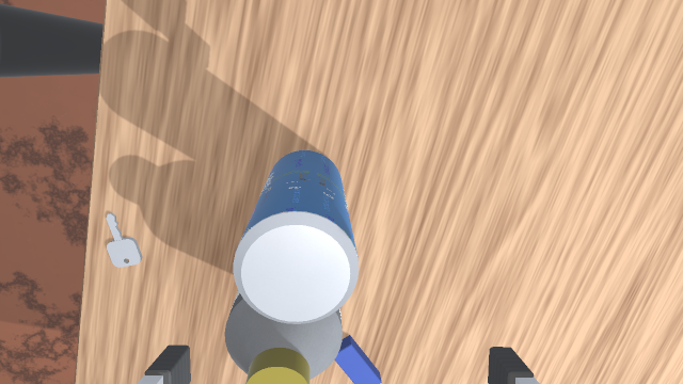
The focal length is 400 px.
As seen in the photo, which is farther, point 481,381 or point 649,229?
point 481,381

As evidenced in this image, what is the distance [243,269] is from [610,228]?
29.7 cm

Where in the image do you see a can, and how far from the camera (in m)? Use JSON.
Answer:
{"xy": [298, 243], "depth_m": 0.163}

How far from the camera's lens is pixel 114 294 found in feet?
1.03

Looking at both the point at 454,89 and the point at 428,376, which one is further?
the point at 428,376

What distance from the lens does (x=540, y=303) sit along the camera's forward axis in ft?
1.11

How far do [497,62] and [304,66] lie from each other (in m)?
0.13

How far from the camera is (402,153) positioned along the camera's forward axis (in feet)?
0.96

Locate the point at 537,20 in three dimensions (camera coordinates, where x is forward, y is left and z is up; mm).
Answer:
(270, -131, 115)

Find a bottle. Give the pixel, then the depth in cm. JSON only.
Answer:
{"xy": [281, 346], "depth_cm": 19.6}

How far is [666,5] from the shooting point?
10.71 inches

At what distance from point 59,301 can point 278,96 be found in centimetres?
111.3

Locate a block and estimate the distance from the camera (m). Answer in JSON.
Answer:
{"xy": [356, 363], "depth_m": 0.329}

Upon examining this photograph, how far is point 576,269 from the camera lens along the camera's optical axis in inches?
12.96

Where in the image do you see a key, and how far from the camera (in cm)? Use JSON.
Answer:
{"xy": [122, 245], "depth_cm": 29.7}

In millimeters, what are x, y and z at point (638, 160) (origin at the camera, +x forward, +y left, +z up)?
(304, -224, 24)

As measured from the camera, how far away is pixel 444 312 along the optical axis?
33.4cm

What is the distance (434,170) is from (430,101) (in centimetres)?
5.0

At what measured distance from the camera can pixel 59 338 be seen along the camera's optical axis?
1098mm

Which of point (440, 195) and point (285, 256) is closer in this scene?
point (285, 256)

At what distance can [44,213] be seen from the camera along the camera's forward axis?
3.255 ft
